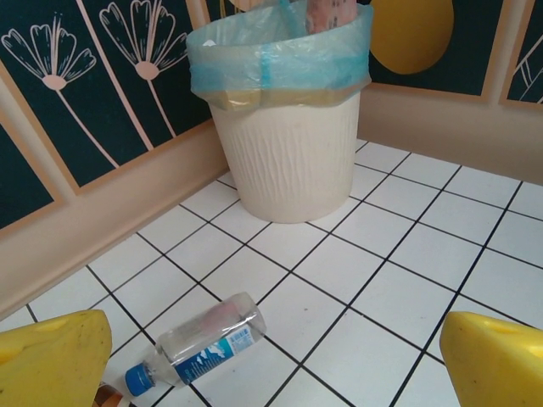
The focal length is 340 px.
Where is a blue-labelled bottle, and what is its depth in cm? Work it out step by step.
Position in the image: (200, 344)
Opposite edges: (172, 329), (201, 376)
Size in the image = √((201 - 172)² + (376 - 329)²) = 55 px
Real size ≈ 6.2 cm
Distance from the camera = focal length × real size / size in the image = 340 × 6.2 / 55 = 38.3 cm
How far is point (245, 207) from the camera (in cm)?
62.5
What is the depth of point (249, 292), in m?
0.48
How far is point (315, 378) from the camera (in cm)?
37.4
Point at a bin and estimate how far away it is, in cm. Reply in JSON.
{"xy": [289, 144], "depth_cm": 47.7}
